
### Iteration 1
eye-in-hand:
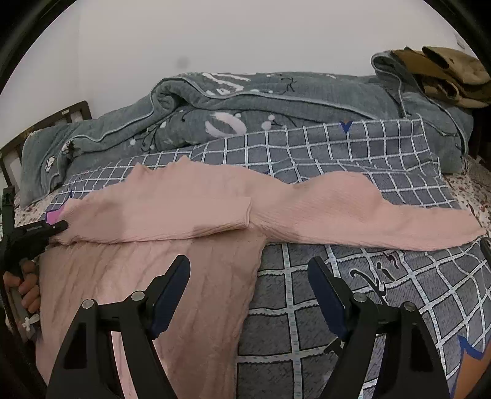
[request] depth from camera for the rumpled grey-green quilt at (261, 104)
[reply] Roughly 38.2 centimetres from the viewpoint.

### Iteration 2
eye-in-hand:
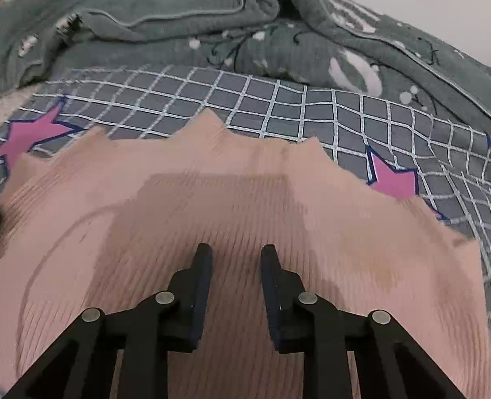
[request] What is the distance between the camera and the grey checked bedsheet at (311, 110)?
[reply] Looks like 29.8 centimetres.
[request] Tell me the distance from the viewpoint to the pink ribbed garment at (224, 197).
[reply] 16.1 centimetres, roughly.
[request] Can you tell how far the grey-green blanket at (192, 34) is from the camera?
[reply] 34.4 centimetres or so.
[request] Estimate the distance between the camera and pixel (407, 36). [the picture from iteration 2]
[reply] Pixel (407, 36) sits about 32.5 centimetres away.
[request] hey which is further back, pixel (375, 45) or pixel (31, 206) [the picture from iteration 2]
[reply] Pixel (375, 45) is farther.

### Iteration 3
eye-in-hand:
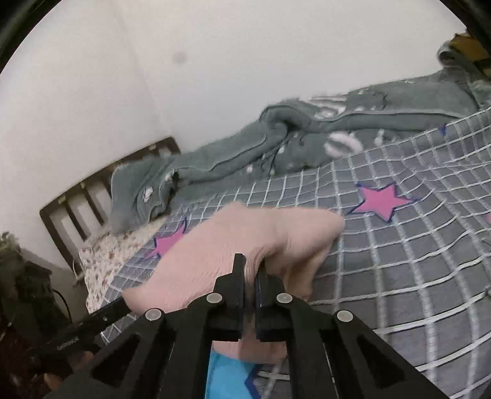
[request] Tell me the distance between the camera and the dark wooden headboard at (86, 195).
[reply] Around 76.3 centimetres.
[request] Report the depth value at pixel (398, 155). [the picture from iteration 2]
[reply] Around 27.1 centimetres.
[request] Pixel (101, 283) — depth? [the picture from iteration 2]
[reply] Its depth is about 10.3 centimetres.
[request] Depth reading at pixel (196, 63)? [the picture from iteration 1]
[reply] Pixel (196, 63) sits about 62.1 centimetres away.
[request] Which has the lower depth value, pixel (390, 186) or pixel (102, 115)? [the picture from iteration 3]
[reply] Pixel (390, 186) is the nearer one.
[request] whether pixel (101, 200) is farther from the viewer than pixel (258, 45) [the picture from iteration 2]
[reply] No.
